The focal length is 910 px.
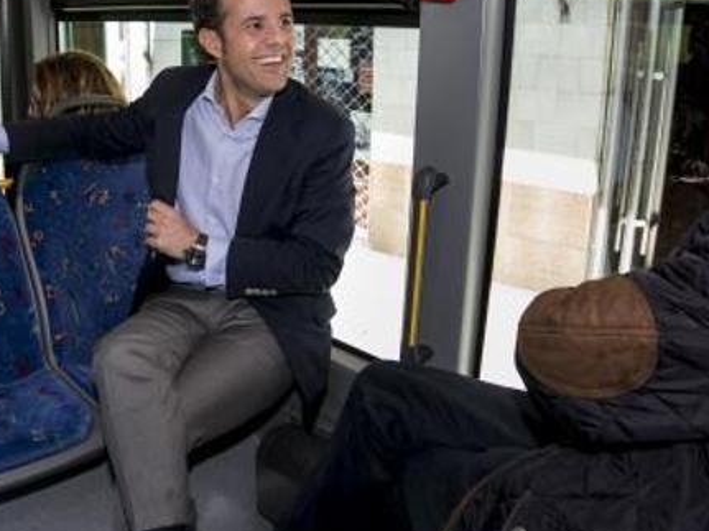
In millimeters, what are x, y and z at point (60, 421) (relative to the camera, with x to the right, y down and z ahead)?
(-737, 392, 2205)

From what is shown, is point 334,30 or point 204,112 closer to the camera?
point 204,112

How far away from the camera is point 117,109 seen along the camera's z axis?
2.62 m

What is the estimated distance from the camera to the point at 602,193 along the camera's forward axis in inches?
90.8

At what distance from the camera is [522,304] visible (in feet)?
8.32

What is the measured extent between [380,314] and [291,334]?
0.73 meters

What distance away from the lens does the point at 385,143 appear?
278 centimetres

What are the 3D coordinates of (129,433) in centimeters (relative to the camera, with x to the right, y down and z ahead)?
(-49, 36, 192)

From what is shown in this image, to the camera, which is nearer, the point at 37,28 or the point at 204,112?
the point at 204,112

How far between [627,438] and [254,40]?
135 cm

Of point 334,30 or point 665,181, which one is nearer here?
point 665,181

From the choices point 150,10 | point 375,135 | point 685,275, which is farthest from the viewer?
point 150,10

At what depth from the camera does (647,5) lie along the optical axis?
216 cm

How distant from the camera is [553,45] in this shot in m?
2.29

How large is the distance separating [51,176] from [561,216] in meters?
1.42

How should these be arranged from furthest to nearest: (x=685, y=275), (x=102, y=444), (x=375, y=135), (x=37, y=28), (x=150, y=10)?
(x=37, y=28) → (x=150, y=10) → (x=375, y=135) → (x=102, y=444) → (x=685, y=275)

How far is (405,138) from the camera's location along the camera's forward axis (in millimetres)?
2697

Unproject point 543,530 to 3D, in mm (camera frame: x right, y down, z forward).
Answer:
(277, 394, 1385)

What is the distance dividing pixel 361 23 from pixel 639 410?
1.63 metres

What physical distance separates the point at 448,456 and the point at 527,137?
921mm

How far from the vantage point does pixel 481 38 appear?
225 cm

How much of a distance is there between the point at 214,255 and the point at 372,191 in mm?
874

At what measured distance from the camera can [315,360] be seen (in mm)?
2262
